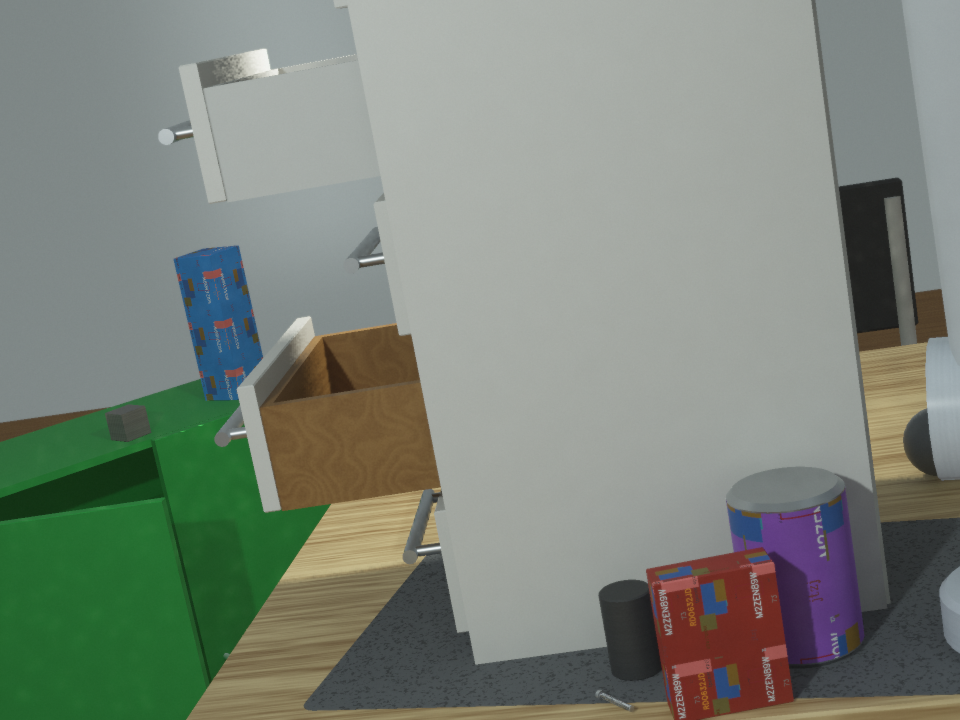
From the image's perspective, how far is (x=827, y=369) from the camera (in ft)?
3.186

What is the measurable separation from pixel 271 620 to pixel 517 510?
27.7cm

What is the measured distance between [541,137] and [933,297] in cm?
463.3

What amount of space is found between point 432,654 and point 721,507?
0.232 meters

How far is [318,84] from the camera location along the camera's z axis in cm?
97.2

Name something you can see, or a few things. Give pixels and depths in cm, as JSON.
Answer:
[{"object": "cylinder", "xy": [630, 630], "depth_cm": 96.1}, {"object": "bolt", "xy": [613, 700], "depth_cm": 94.0}]

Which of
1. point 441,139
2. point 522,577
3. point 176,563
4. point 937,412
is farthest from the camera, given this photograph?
point 176,563

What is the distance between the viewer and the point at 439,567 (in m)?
1.230

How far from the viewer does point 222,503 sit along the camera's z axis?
2108 millimetres

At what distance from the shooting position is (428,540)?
129.9 centimetres

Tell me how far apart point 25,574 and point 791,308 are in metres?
1.144

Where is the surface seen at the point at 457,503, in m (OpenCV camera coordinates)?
(-0.015, 0.096, 1.010)

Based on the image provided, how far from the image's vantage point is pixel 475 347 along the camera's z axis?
983 millimetres

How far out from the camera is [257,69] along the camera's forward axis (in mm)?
1143

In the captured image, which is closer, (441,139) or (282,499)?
(441,139)

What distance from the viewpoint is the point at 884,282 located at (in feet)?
8.790

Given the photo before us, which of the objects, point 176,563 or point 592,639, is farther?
point 176,563

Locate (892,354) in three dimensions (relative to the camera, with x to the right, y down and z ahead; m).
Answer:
(0.436, -0.006, 1.604)
